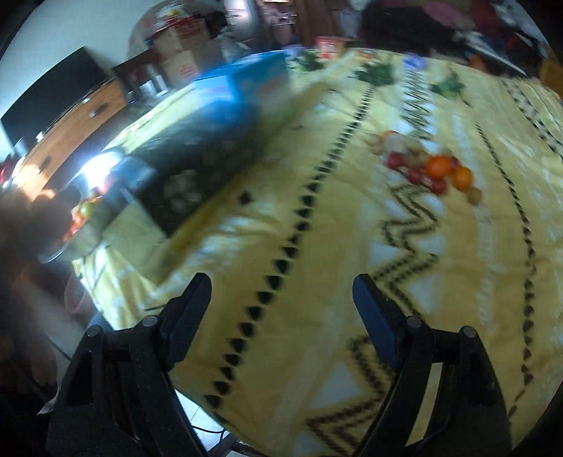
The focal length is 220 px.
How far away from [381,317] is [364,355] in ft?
0.313

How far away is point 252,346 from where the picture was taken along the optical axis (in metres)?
0.162

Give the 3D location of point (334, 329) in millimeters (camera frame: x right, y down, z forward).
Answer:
(45, 85, 153)

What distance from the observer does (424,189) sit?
0.765 ft

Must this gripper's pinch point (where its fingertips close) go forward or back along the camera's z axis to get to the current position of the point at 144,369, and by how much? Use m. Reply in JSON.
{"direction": "back", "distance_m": 0.084}

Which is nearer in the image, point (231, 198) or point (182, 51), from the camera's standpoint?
point (231, 198)

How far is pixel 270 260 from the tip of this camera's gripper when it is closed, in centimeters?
8.3

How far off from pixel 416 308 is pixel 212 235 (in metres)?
0.227

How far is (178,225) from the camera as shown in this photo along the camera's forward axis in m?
0.206

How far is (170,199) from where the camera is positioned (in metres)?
0.184

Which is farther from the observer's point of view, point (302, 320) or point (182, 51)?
point (182, 51)

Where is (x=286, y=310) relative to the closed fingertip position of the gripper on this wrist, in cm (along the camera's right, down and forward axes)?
(0.7, 3.9, 4.6)

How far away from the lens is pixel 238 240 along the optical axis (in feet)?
0.766

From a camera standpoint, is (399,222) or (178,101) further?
(178,101)

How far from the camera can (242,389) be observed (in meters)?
0.139

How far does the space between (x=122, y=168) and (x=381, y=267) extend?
27.8cm

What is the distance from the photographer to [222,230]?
246mm

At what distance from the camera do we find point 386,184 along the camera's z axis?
247mm

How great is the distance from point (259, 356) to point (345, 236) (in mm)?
140

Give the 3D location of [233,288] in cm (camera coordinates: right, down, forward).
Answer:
(-4.1, 6.2, 19.8)

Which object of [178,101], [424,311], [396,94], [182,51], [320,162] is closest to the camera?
[424,311]

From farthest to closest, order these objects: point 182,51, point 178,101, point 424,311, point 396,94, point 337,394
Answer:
point 182,51 > point 178,101 > point 396,94 > point 424,311 > point 337,394

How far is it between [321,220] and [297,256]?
0.046 metres

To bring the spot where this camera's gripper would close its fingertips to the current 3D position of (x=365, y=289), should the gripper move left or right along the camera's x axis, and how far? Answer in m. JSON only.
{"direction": "right", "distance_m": 0.040}

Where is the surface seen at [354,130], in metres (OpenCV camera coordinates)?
(0.133, -0.160, 0.329)

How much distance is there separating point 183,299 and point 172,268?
0.155 metres

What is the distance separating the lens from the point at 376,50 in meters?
0.752
